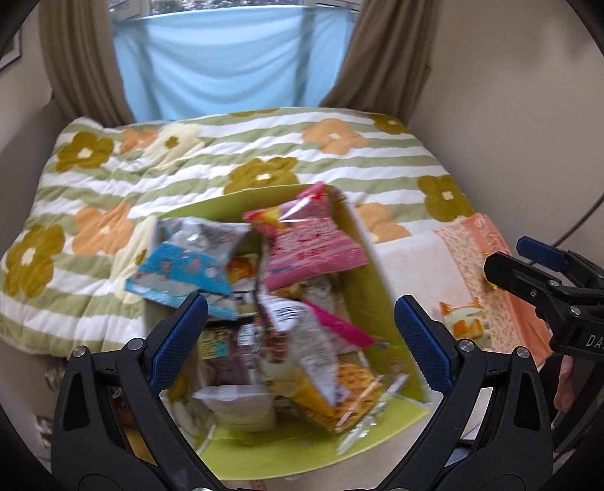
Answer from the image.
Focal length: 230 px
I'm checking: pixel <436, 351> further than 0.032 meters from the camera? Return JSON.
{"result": true}
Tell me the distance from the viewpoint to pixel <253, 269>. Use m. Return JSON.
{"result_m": 0.306}
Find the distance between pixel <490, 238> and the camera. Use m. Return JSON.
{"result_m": 0.431}
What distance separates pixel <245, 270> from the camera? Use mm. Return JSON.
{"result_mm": 292}
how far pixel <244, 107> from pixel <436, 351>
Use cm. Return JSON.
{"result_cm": 147.4}
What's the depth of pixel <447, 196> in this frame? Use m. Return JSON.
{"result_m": 0.789}
